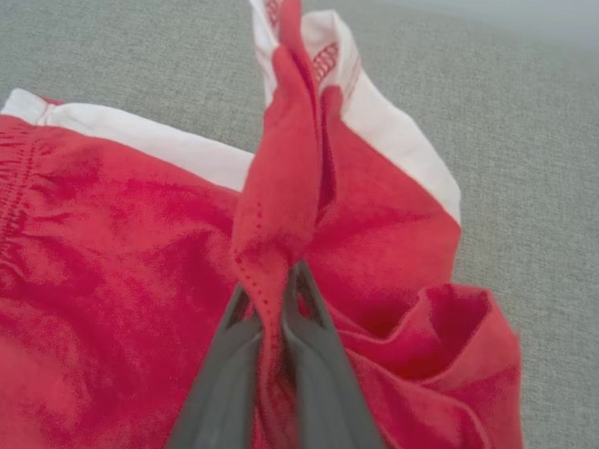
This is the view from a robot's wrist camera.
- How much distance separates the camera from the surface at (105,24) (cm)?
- 22.8 centimeters
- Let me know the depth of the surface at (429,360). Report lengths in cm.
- 15.4 centimeters
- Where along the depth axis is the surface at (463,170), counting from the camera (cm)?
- 20.3 centimeters
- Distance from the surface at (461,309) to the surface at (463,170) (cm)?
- 7.5 centimeters
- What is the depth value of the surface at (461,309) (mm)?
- 164 millimeters
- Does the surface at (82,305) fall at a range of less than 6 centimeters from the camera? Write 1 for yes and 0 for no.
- 0
